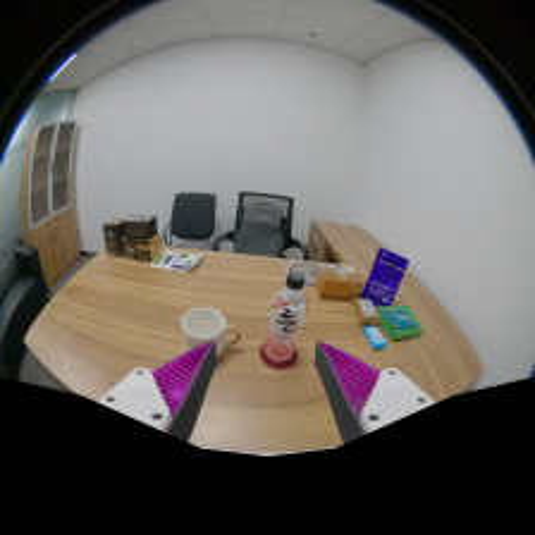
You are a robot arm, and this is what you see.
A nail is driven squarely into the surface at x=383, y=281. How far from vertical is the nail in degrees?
82
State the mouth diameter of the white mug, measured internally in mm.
83
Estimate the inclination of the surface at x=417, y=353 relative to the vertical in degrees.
90
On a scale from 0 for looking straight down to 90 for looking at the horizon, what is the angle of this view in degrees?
62
